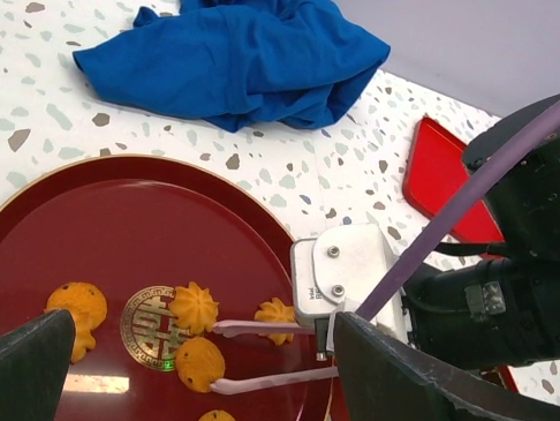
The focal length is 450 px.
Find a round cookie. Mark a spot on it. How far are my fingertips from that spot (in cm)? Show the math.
Where the fingertips would meet: at (202, 322), depth ≈ 14.8 cm
Round cookie: at (199, 365), depth ≈ 35.6 cm
Ahead = object depth − fingertip depth = 35.6 − 14.8 = 20.8 cm
Right of the fingertips ≈ -1.4 cm
Down from the fingertips ≈ 6.8 cm
Straight-line distance = √(ahead² + right² + down²) = √(20.8² + (-1.4)² + 6.8²) = 21.9 cm
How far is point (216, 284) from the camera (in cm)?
40.3
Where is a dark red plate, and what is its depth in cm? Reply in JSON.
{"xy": [23, 233], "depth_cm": 34.7}
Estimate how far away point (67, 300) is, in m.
0.33
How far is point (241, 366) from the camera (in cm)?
37.8
